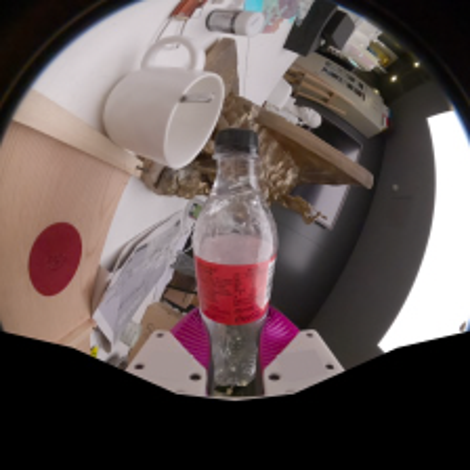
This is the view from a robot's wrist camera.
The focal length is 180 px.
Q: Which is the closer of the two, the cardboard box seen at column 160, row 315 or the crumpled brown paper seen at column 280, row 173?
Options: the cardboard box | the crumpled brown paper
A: the crumpled brown paper
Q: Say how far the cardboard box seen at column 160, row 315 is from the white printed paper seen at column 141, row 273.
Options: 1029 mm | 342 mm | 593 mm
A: 342 mm
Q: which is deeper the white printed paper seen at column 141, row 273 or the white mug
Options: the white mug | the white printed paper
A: the white printed paper
